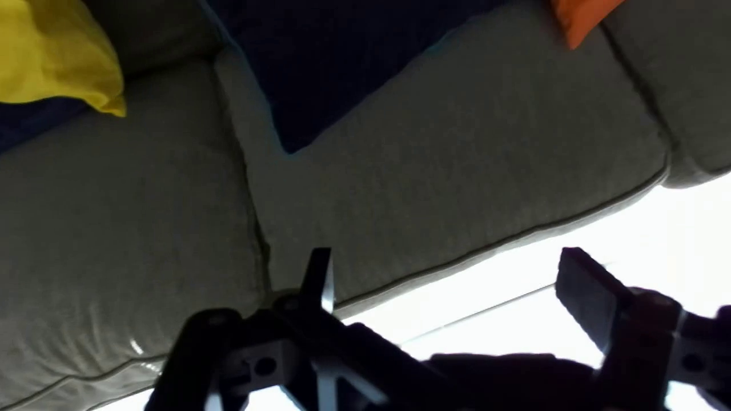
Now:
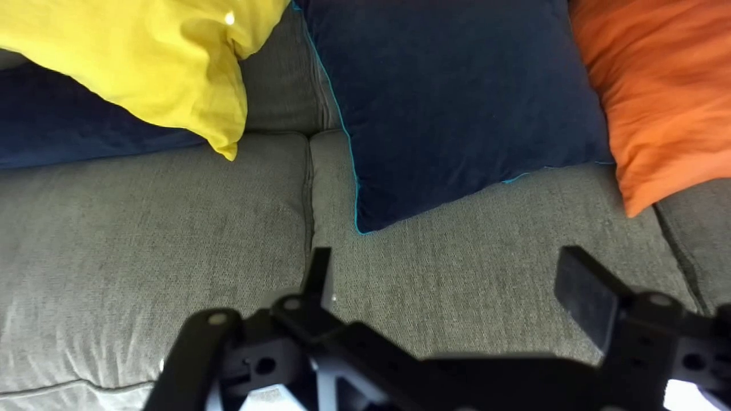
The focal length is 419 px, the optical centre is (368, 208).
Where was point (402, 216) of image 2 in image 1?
[325, 124]
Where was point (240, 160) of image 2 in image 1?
[138, 112]
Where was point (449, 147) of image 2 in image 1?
[349, 30]
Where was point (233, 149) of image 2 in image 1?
[121, 103]
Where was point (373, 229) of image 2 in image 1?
[300, 146]
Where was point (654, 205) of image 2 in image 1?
[601, 25]
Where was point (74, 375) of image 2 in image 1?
[60, 375]
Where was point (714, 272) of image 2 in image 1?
[674, 83]
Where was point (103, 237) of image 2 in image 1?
[22, 240]
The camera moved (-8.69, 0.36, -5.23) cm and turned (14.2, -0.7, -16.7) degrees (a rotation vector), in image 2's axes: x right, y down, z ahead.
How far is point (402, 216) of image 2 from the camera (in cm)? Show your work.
In image 1: (325, 124)
Lens distortion: small
Without the rotation = (325, 124) rotated by (-14.2, 0.7, 16.7) degrees = (341, 220)
Shift in x = 341 - 402 = -61 px
Pixels from centre = 341 - 368 = -27 px
Depth = (focal length × move right - pixels from centre × move ahead) / shift = (419 × (-8.69) - (-27) × (-5.23)) / (-61) = (-3641.11 - 141.21) / (-61) = -3782.32 / (-61) = 62.0 cm
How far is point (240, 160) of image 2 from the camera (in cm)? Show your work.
In image 1: (138, 112)
Lens distortion: small
Without the rotation = (138, 112) rotated by (-14.2, 0.7, 16.7) degrees = (175, 158)
Shift in x = 175 - 240 = -65 px
Pixels from centre = 175 - 368 = -193 px
Depth = (focal length × move right - pixels from centre × move ahead) / shift = (419 × (-8.69) - (-193) × (-5.23)) / (-65) = (-3641.11 - 1009.39) / (-65) = -4650.5 / (-65) = 71.5 cm
